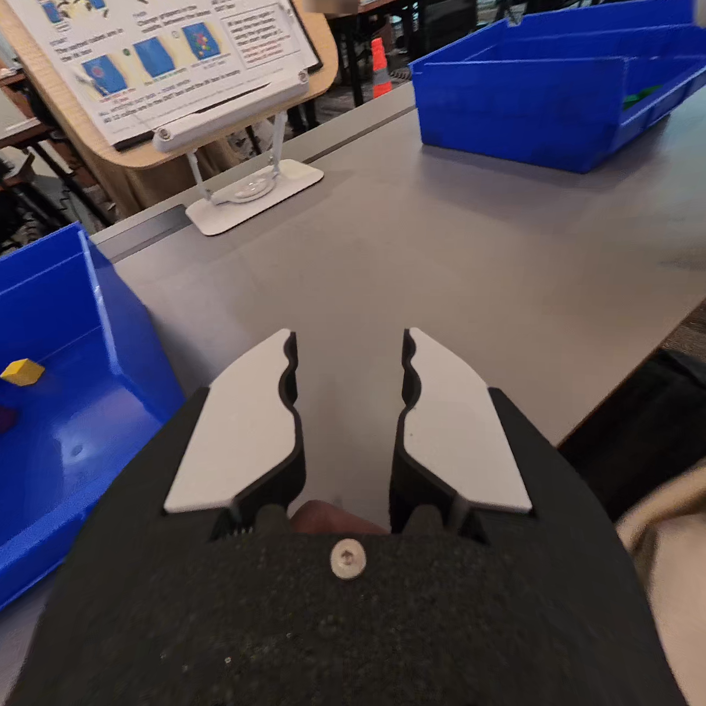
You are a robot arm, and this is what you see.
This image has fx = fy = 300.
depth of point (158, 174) 57.4in
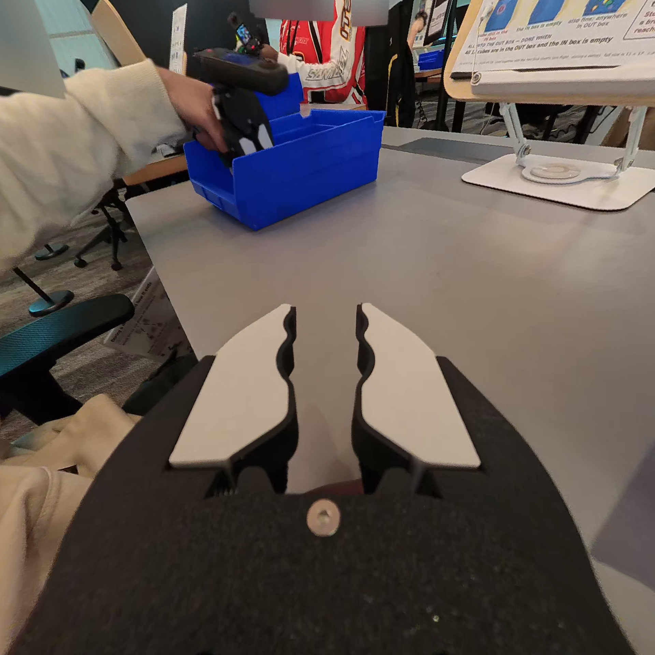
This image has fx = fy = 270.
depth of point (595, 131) 76.8in
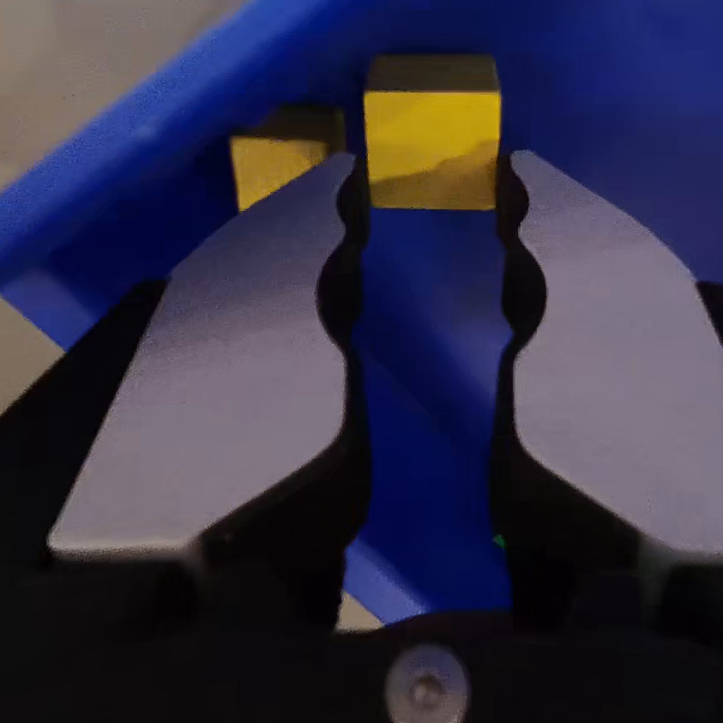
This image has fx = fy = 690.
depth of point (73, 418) 3.2in
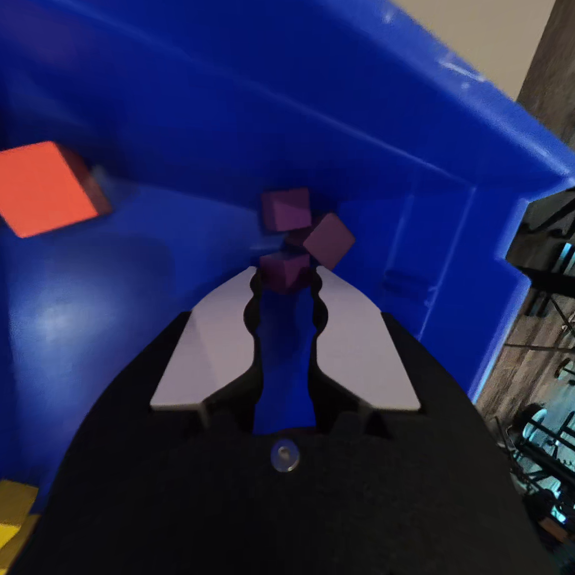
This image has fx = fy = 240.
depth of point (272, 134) 3.1in
